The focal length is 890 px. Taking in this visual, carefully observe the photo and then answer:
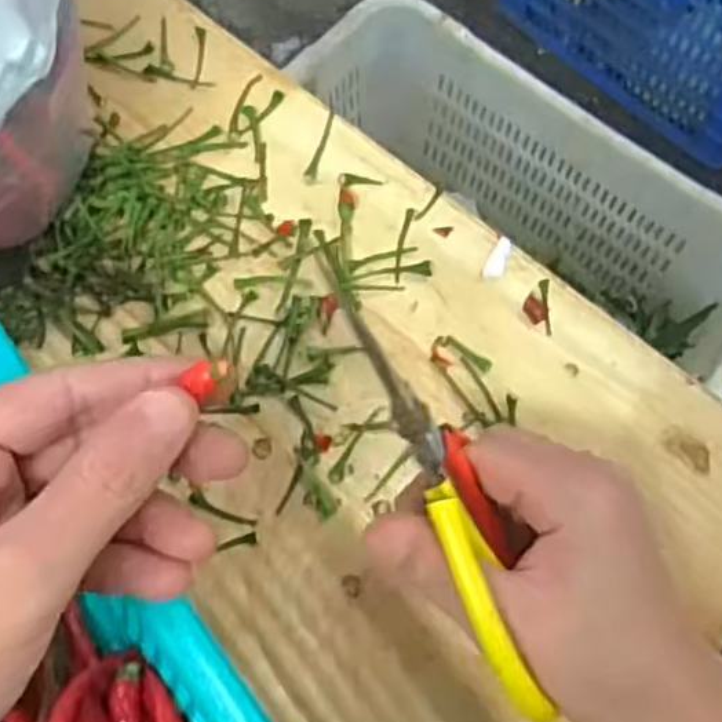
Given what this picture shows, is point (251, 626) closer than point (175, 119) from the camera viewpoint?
Yes

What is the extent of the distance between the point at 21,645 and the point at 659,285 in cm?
104.9

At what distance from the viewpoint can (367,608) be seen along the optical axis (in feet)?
1.333

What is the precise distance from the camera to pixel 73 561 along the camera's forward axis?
9.68 inches

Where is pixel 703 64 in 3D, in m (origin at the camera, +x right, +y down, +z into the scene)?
(0.484, -0.418, 1.182)

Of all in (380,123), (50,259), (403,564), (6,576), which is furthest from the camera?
(380,123)

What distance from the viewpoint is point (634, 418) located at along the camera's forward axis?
0.426 metres

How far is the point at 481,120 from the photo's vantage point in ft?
3.695

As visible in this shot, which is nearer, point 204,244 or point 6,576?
point 6,576

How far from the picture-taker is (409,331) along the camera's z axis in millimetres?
443

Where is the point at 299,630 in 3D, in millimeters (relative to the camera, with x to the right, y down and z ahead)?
(-25, 112, 405)

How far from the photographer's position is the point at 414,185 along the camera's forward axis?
1.531ft

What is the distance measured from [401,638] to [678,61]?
1.064 meters

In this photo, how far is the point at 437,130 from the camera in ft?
3.984

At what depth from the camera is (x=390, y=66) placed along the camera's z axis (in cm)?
117.2

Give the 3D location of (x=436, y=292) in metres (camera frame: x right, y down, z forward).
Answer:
(0.038, -0.035, 0.448)

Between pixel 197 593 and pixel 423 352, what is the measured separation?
0.480 feet

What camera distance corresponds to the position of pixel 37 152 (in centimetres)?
40.8

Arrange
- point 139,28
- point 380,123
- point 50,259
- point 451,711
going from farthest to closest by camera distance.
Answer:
point 380,123 → point 139,28 → point 50,259 → point 451,711

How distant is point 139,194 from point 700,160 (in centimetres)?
110.2

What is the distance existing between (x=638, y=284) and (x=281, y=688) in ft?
2.971

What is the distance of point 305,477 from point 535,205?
86.2 cm

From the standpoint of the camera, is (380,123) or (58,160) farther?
(380,123)
